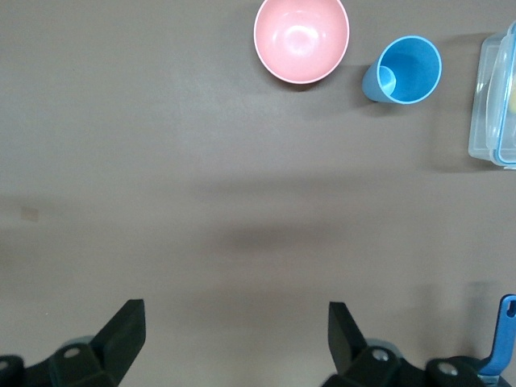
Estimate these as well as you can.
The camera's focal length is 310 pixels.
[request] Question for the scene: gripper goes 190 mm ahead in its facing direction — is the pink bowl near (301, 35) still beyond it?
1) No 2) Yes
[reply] 2
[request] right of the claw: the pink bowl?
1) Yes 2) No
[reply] 1
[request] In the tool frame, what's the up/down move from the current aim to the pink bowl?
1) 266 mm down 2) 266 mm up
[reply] 2
